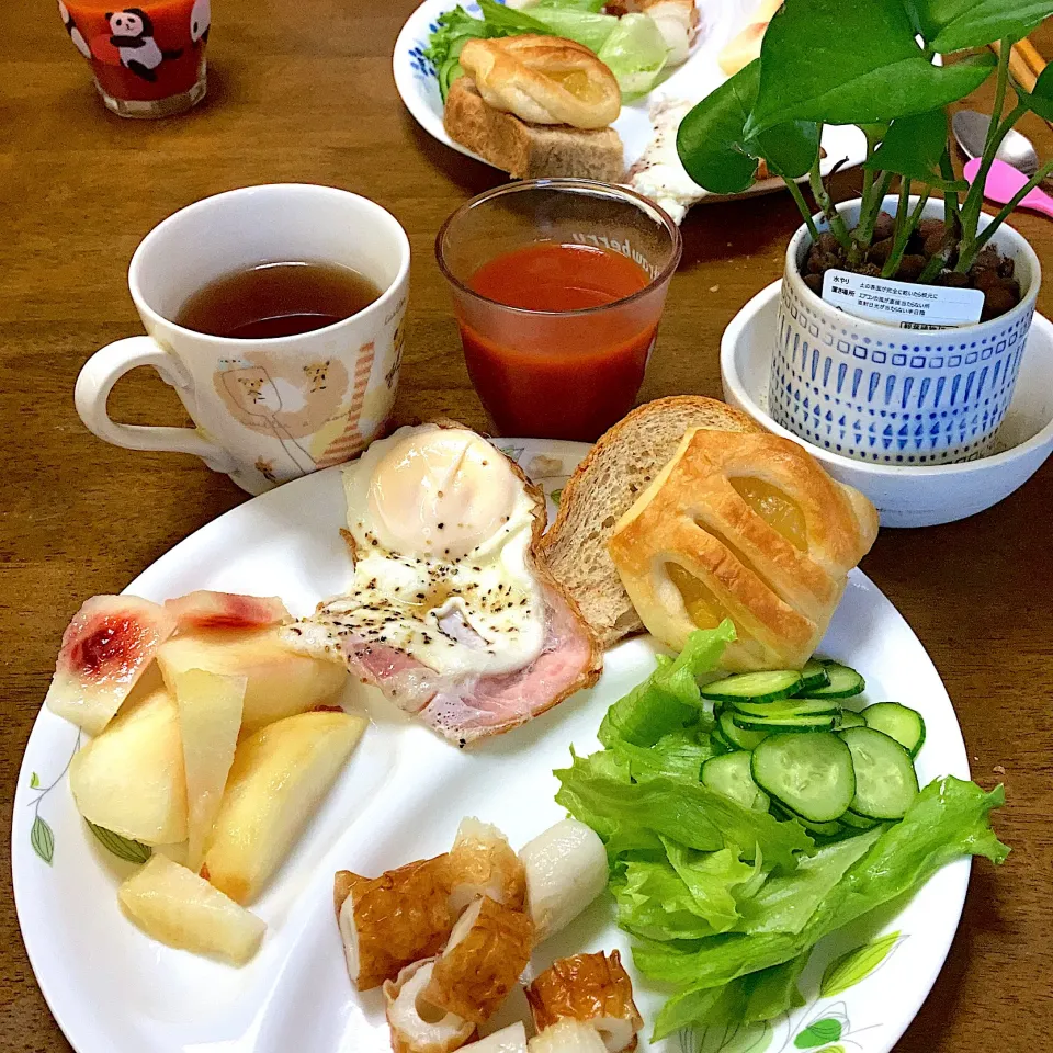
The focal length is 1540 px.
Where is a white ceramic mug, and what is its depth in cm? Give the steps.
Pixel: (273, 374)
Opposite edges: (125, 446), (388, 213)
Size in the image = √((388 - 125)² + (446 - 213)²) = 351 px
Physical size ≈ 11.1 cm
Depth = focal length · physical size / size in the image = 1540 · 11.1 / 351 = 48.7 cm
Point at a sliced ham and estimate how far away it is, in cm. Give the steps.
Pixel: (485, 692)
Opposite edges: (360, 679), (599, 664)
Size in the image = √((599 - 360)² + (679 - 664)²) = 239 px
Physical size ≈ 6.9 cm
Depth = focal length · physical size / size in the image = 1540 · 6.9 / 239 = 44.5 cm
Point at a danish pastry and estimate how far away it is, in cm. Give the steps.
Pixel: (743, 547)
Opposite edges: (609, 550), (872, 543)
Size in the image = √((872 - 609)² + (550 - 543)²) = 263 px
Physical size ≈ 7.6 cm
Depth = focal length · physical size / size in the image = 1540 · 7.6 / 263 = 44.5 cm
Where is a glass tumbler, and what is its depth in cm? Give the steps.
Pixel: (558, 299)
Opposite edges: (552, 438), (563, 179)
Size in the image = √((563 - 552)² + (438 - 179)²) = 259 px
Physical size ≈ 8.8 cm
Depth = focal length · physical size / size in the image = 1540 · 8.8 / 259 = 52.3 cm
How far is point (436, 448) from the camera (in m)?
0.488
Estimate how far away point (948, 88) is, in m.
0.377
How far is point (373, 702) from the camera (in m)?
0.453
